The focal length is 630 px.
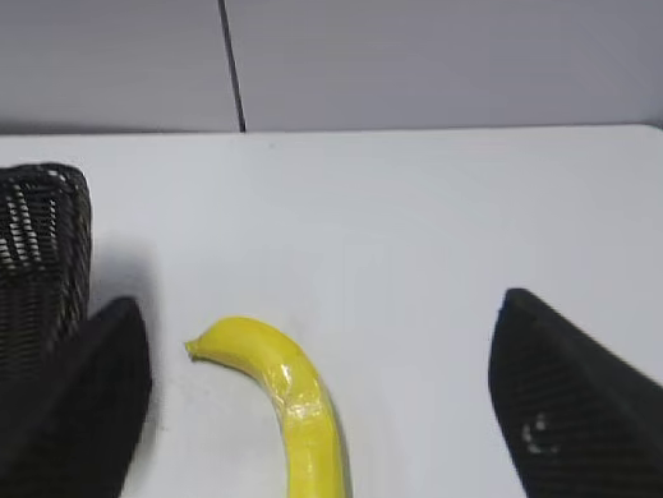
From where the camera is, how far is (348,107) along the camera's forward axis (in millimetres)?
540

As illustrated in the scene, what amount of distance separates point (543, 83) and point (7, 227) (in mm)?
426

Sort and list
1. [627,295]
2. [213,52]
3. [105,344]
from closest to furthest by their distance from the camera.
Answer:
[105,344]
[627,295]
[213,52]

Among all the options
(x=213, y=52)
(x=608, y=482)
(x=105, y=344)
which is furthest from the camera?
(x=213, y=52)

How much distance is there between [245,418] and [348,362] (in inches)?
2.87

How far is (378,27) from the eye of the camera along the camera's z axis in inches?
18.92

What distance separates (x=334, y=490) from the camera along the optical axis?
0.337 m

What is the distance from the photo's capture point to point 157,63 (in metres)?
0.513

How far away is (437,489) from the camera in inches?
14.34

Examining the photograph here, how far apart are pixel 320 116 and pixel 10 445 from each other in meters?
0.495

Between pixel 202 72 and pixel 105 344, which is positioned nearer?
pixel 105 344

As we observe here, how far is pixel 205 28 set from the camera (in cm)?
48.6

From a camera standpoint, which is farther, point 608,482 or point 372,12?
point 372,12

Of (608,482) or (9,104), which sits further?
(9,104)

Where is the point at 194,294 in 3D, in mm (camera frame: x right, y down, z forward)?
(-97, 32, 445)

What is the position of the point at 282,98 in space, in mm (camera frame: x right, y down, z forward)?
(-42, -130, 535)

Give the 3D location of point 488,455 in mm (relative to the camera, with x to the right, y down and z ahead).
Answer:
(91, 120, 375)

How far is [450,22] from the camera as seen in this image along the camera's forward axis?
476 millimetres

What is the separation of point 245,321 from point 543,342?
31.6 cm

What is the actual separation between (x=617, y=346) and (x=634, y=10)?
251mm

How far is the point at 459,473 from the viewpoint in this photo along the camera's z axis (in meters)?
0.369

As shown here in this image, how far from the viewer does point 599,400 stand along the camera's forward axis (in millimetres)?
83

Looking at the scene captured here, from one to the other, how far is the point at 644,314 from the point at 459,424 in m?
0.151
